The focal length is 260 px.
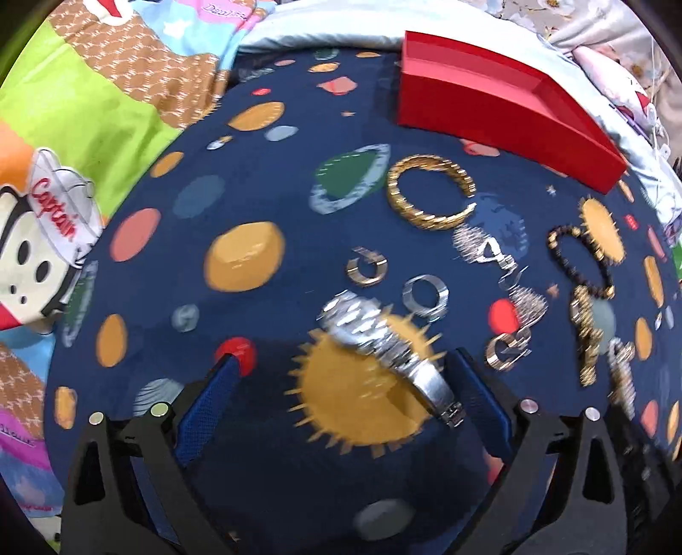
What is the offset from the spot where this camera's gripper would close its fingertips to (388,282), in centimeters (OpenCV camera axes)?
(2.4, -3.2, 0.0)

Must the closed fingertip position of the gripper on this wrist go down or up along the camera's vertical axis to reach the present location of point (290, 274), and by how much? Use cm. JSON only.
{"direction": "up", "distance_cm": 3.6}

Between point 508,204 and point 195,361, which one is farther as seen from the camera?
point 508,204

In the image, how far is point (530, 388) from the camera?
101 millimetres

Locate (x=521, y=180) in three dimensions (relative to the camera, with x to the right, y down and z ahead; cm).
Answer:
(14.3, -7.6, 16.1)

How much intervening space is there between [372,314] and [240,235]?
0.089 m

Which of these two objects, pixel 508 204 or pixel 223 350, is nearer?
pixel 223 350

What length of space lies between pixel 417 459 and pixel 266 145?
0.227 metres

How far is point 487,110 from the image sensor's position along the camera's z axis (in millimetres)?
148

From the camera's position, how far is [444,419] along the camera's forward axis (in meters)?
0.097

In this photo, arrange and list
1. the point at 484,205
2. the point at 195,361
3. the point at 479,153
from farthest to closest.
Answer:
the point at 479,153, the point at 484,205, the point at 195,361

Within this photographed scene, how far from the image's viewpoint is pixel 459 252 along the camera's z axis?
0.450 feet

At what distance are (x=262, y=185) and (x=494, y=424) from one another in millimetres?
179

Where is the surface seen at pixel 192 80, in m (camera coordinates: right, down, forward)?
(-0.221, -0.291, 0.260)

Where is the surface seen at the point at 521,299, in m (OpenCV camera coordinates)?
(0.102, 0.012, 0.123)

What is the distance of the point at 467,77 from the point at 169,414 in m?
0.443

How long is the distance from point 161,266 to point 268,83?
0.258 metres

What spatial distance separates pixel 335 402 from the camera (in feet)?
0.349

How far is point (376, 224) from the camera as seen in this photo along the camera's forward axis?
0.479 feet

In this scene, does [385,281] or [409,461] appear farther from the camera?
[385,281]

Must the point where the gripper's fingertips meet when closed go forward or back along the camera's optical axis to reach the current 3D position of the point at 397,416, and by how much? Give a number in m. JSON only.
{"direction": "back", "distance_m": 0.028}

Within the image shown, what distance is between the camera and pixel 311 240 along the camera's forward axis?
0.143 metres

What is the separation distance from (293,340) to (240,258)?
0.056m

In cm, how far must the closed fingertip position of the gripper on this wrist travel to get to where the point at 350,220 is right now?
6.9

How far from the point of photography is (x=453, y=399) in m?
0.099

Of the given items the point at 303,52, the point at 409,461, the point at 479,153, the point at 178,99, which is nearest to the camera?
the point at 409,461

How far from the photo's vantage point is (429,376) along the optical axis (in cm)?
10.2
